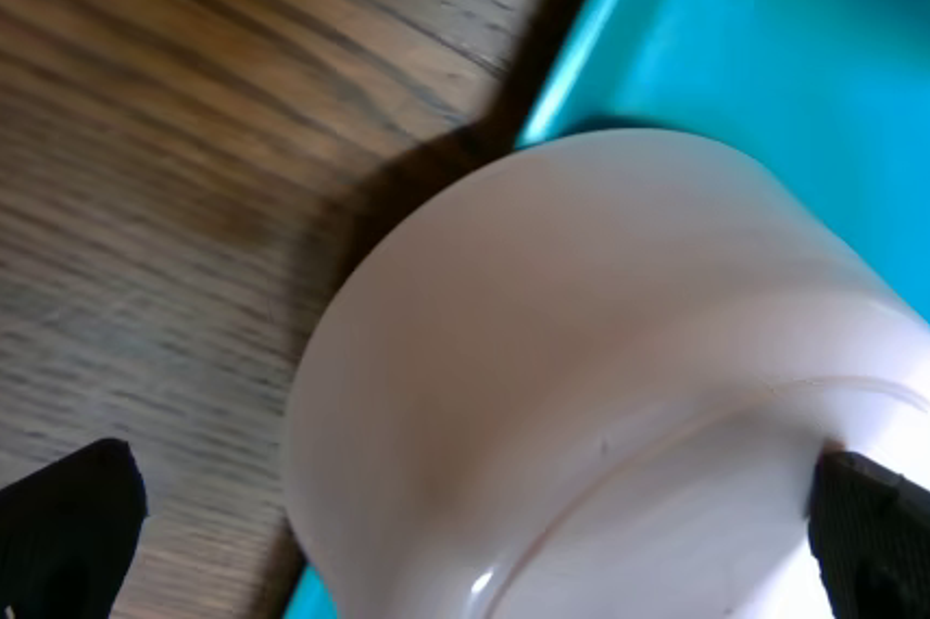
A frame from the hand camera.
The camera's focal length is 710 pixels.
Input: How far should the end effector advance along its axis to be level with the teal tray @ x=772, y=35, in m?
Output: Around 0.062 m to go.
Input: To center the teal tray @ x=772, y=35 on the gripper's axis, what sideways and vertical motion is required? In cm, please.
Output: Shift 5.5 cm to the right and 4.7 cm up.
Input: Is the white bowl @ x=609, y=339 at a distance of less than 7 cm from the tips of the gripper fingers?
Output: yep
